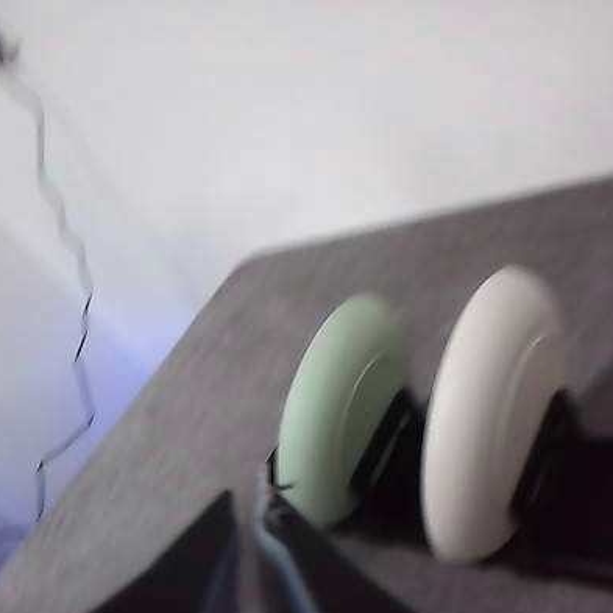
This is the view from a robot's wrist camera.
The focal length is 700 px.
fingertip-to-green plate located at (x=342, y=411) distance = 377 mm.
